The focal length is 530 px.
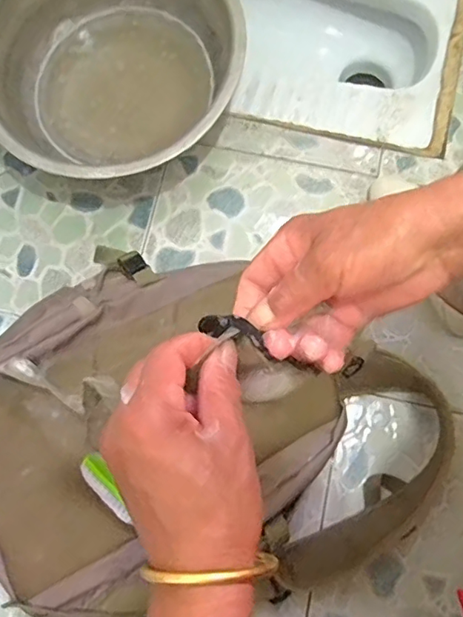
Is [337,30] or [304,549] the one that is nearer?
[304,549]

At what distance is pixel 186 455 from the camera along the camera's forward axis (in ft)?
0.740

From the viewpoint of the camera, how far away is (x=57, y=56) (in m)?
0.787

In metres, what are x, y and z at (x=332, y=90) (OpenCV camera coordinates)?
(0.154, -0.330, 0.794)

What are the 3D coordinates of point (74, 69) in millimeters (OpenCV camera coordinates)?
(-230, -351, 770)

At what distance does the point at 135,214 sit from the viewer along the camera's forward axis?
74.5 cm

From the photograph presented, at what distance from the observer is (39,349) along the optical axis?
631mm

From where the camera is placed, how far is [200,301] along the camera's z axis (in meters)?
0.669

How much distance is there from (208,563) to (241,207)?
0.578 metres

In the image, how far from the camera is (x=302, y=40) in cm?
94.1

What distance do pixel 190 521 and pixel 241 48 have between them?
0.595 metres

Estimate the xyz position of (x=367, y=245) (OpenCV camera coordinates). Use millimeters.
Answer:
(65, -30, 253)

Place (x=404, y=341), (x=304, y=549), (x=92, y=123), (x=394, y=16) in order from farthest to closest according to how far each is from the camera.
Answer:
(x=394, y=16) > (x=92, y=123) > (x=404, y=341) > (x=304, y=549)

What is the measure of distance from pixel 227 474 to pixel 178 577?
0.146 feet

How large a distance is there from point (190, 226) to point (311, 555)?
0.442 m

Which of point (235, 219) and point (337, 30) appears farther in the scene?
point (337, 30)

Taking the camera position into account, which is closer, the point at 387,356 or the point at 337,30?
the point at 387,356

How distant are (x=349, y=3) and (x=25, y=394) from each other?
799mm

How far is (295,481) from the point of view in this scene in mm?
613

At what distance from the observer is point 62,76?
2.544 feet

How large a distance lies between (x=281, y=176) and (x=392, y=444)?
388 millimetres

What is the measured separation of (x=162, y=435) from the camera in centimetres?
22.5

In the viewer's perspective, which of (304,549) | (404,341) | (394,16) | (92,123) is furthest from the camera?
(394,16)
